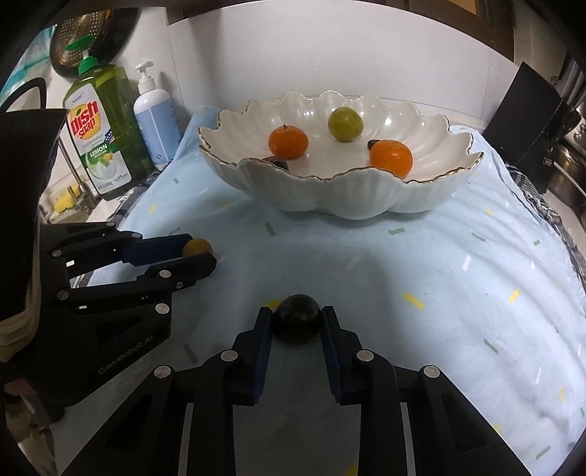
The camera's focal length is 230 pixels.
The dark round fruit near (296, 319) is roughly 2.7 cm across.
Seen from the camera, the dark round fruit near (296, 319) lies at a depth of 10.8 cm.
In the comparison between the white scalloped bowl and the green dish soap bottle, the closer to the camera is the white scalloped bowl.
